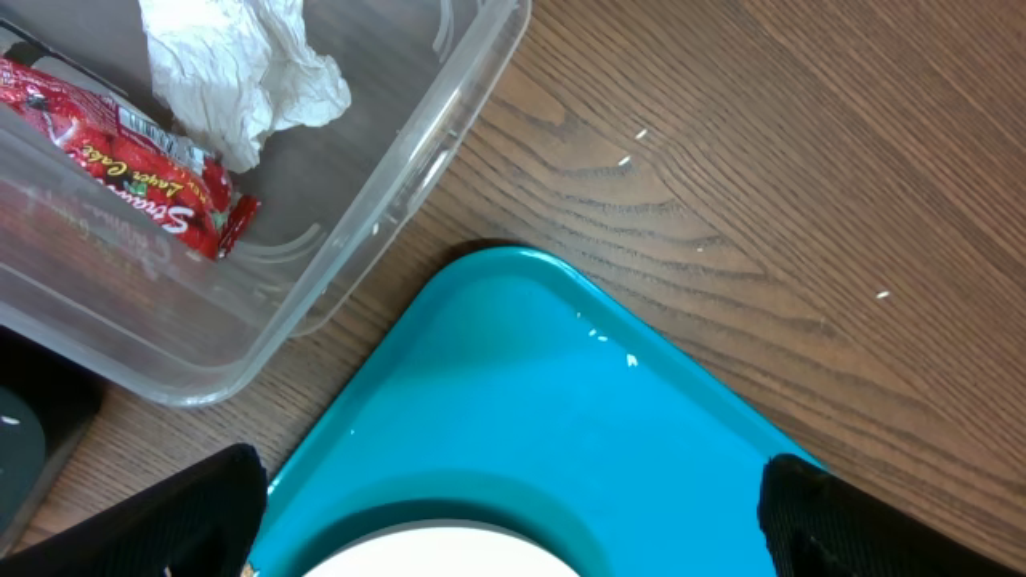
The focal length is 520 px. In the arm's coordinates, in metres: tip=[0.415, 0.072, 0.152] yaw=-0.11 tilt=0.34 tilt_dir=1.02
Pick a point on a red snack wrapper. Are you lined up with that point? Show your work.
Red snack wrapper: at (148, 162)
Going straight down, the gripper lands at: (462, 313)
Gap right in the picture ~ -0.118 m
Gap up in the picture ~ 0.064 m
Picture right, in the arm's axes = (cos(yaw), sin(yaw)) = (cos(-0.11), sin(-0.11)) = (0.994, -0.110)
Picture up, in the arm's axes = (-sin(yaw), cos(yaw)) = (0.110, 0.994)
Move = gap right * picture right + gap up * picture up = -0.118 * (0.994, -0.110) + 0.064 * (0.110, 0.994) = (-0.110, 0.077) m
New position = tip + move = (0.415, 0.072) + (-0.110, 0.077) = (0.305, 0.149) m
Length of the move = sqrt((-0.110)**2 + 0.077**2) = 0.134 m
Lined up (within 0.02 m)? 0.134 >= 0.02, so no
